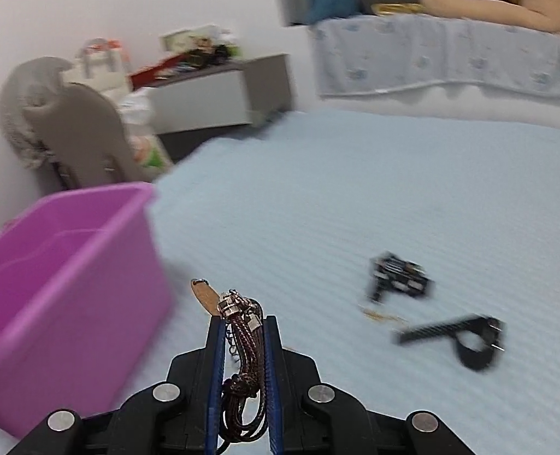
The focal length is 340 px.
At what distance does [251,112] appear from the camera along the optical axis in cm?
104.3

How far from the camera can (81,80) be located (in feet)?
3.16

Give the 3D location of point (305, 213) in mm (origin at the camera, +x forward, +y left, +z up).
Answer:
(657, -50, 27)

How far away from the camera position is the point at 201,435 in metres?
0.06

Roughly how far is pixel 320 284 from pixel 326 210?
0.21 meters

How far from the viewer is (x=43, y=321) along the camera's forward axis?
222 mm

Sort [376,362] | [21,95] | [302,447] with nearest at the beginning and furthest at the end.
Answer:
[302,447] → [376,362] → [21,95]

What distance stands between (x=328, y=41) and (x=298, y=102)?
12.09 inches

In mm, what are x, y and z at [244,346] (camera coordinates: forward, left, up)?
(111, 12, -41)

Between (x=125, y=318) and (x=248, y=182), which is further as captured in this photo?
(x=248, y=182)

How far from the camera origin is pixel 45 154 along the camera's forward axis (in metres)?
1.12

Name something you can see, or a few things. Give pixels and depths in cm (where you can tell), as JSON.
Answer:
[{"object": "purple bin", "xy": [108, 195], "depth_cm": 43.0}, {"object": "brown braided leather bracelet", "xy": [242, 354]}]

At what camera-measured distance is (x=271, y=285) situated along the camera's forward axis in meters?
0.49

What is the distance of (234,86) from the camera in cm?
100.4

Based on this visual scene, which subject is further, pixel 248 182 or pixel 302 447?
pixel 248 182

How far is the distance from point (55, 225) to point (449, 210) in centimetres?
71.5

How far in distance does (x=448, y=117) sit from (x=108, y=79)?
4.280 ft

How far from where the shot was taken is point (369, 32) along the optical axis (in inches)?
44.17
